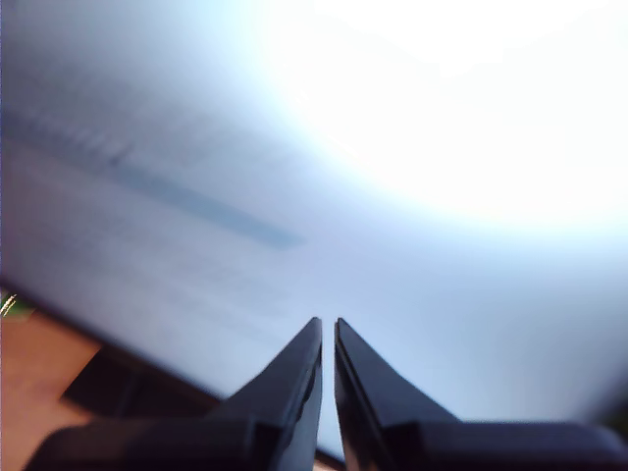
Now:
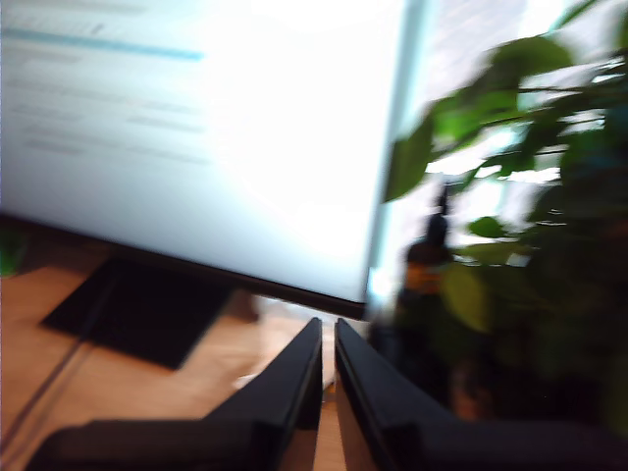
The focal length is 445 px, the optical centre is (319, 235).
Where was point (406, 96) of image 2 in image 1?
out of view
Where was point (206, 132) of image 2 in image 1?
[287, 312]
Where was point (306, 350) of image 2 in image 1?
on the gripper
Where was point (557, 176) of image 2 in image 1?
out of view
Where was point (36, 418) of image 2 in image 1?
out of view
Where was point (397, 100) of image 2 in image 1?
out of view
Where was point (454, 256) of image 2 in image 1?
out of view
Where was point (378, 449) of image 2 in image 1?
on the gripper
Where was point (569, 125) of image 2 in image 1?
out of view
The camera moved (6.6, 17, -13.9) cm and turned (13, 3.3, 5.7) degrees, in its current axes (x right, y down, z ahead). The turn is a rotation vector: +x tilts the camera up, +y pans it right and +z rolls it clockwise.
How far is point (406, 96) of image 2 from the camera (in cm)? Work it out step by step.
In image 1: out of view, so can't triangulate
Depth ~ 29.7 cm
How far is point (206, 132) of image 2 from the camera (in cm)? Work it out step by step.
In image 1: (287, 312)
Lens distortion: small
With the camera's turn undone = (287, 312) rotated by (-13, -3.3, -5.7) degrees = (272, 427)
Disparity in y = 427 - 132 = 295 px
Pixels from centre = 427 - 235 = 192 px
Depth = (focal length * move down - pixels from centre * move ahead) / disparity = (445 * 17 - 192 * (-13.9)) / 295 = (7565 - (-2668.8)) / 295 = 10233.8 / 295 = 34.7 cm
